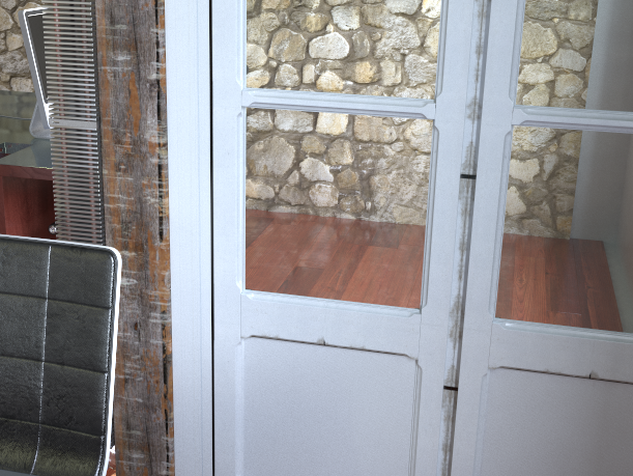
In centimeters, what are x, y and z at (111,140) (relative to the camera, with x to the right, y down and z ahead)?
(-45, -21, 198)

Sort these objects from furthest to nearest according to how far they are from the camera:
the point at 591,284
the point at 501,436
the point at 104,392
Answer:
the point at 501,436 > the point at 591,284 > the point at 104,392

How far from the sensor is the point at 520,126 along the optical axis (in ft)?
5.92

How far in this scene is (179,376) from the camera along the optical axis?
214 centimetres

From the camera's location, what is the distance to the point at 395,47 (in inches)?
71.3

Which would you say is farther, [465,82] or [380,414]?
[380,414]

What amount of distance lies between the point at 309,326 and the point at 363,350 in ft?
0.42

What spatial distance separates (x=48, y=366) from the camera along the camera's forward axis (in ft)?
5.81

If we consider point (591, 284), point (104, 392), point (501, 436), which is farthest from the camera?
point (501, 436)

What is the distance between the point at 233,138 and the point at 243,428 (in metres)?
0.70

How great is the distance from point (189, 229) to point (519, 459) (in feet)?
2.90

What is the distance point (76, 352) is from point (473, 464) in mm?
902

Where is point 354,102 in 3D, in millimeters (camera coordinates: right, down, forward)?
(77, -274, 1851)

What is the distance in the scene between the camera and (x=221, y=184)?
1965 millimetres

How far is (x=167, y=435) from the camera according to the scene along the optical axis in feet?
7.17

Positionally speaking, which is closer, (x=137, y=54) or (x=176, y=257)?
(x=137, y=54)

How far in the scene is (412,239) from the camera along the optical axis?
1.92 metres

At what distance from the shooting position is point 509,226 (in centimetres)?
187

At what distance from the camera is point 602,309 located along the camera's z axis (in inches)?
74.0

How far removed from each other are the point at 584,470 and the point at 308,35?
43.2 inches

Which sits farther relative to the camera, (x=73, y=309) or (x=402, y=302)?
(x=402, y=302)

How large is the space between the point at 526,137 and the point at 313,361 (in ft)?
2.25

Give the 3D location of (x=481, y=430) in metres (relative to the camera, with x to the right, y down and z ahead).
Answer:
(0.36, 0.42, 2.02)
